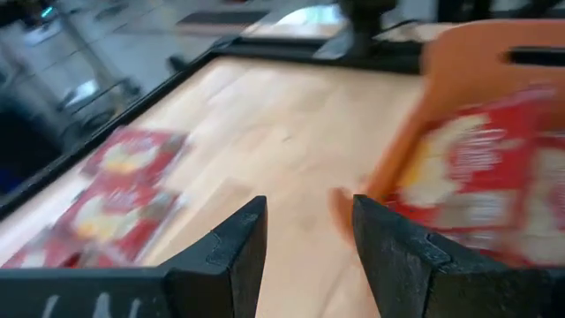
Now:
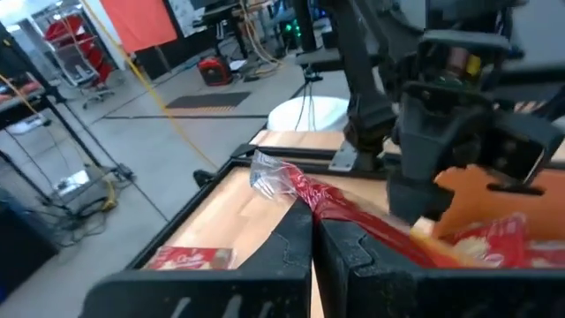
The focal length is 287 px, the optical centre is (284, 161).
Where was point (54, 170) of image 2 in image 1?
[64, 80]
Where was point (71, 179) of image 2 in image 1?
[80, 90]
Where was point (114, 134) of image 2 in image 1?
[125, 48]
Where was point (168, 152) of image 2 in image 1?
hidden
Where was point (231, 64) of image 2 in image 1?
out of view
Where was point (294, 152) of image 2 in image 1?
[280, 41]
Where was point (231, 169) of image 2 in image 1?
[209, 60]
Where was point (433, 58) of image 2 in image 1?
moved
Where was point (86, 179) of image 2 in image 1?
[94, 90]
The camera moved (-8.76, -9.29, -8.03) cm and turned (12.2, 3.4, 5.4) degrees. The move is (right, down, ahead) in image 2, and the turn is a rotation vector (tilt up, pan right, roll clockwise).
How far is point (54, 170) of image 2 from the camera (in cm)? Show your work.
Match in image 1: (64, 80)
Lens distortion: small
Without the rotation = (64, 80) rotated by (-12.2, -3.4, -5.4) degrees = (39, 163)
Disparity in x = 39 - 54 = -15 px
Pixels from centre = 39 - 284 = -245 px
Depth = (focal length * move right - pixels from centre * move ahead) / disparity = (287 * (-8.76) - (-245) * (-8.03)) / (-15) = (-2514.12 - 1967.35) / (-15) = -4481.47 / (-15) = 298.8 cm
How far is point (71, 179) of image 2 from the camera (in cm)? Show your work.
Match in image 1: (80, 90)
Lens distortion: small
Without the rotation = (80, 90) rotated by (-12.2, -3.4, -5.4) degrees = (55, 171)
Disparity in x = 55 - 71 = -16 px
Pixels from centre = 55 - 284 = -229 px
Depth = (focal length * move right - pixels from centre * move ahead) / disparity = (287 * (-8.76) - (-229) * (-8.03)) / (-16) = (-2514.12 - 1838.87) / (-16) = -4352.99 / (-16) = 272.1 cm
